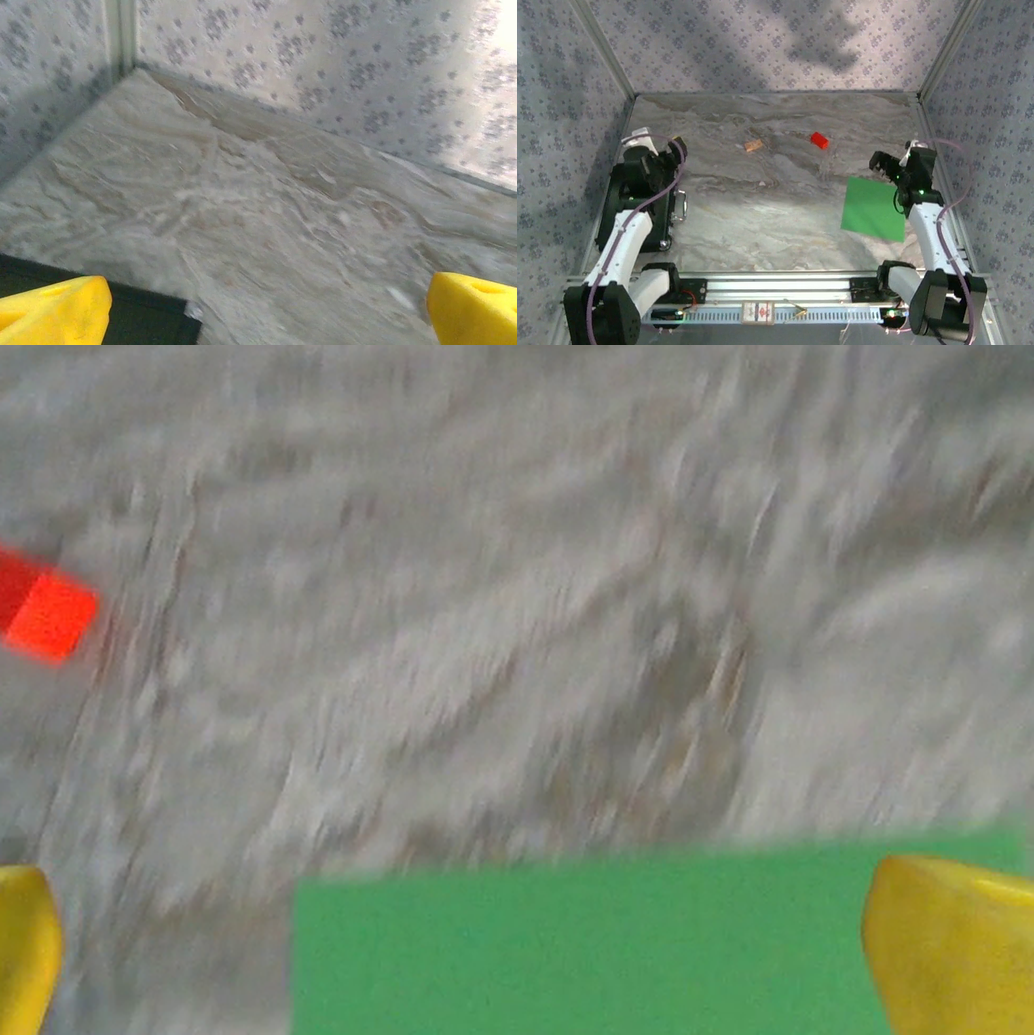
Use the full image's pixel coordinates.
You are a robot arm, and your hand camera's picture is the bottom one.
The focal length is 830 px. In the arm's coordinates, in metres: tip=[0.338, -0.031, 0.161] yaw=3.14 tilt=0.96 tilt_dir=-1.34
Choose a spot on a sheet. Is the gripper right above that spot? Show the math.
Sheet: pixel (620, 972)
Going straight down, the gripper lands at: (641, 962)
Offset right in the picture ≈ -0.006 m
Offset up in the picture ≈ -0.002 m
Picture right, in the arm's axes = (cos(yaw), sin(yaw)) = (cos(3.14), sin(3.14)) = (-1.000, 0.002)
Picture up, in the arm's axes = (-sin(yaw), cos(yaw)) = (-0.002, -1.000)
Move = offset right · picture right + offset up · picture up = -0.006 · (-1.000, 0.002) + (-0.002) · (-0.002, -1.000) = (0.006, 0.002) m
Target = tip + move = (0.338, -0.031) + (0.006, 0.002) = (0.344, -0.029) m
Length of the move = √(0.006² + 0.002²) = 0.006 m
Lined up (within 0.02 m)? 0.006 < 0.02, so yes
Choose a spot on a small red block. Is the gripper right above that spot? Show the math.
Small red block: pixel (12, 595)
Going straight down, the gripper lands at: (641, 962)
Offset right in the picture ≈ -0.207 m
Offset up in the picture ≈ 0.129 m
Picture right, in the arm's axes = (cos(yaw), sin(yaw)) = (cos(3.14), sin(3.14)) = (-1.000, 0.002)
Picture up, in the arm's axes = (-sin(yaw), cos(yaw)) = (-0.002, -1.000)
Move = offset right · picture right + offset up · picture up = -0.207 · (-1.000, 0.002) + 0.129 · (-0.002, -1.000) = (0.207, -0.129) m
Target = tip + move = (0.338, -0.031) + (0.207, -0.129) = (0.545, -0.160) m
Length of the move = √(0.207² + (-0.129)²) = 0.244 m
Lined up (within 0.02 m)? 0.244 ≥ 0.02, so no
